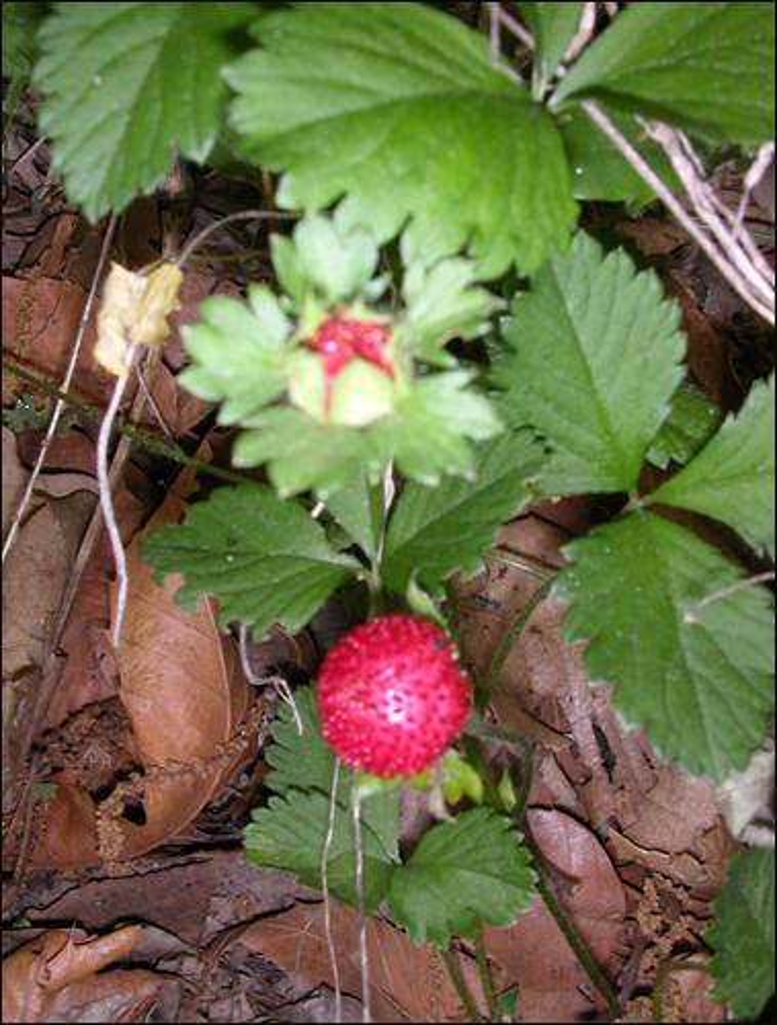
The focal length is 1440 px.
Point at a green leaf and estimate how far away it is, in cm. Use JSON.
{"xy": [591, 365], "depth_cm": 12.7}
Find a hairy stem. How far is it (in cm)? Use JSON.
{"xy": [509, 644], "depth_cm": 14.0}
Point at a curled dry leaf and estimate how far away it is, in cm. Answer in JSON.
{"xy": [162, 720], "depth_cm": 15.2}
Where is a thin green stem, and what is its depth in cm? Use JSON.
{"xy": [579, 948], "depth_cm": 14.2}
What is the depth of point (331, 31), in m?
0.11
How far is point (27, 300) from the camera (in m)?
0.16
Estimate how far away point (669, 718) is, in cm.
11.9
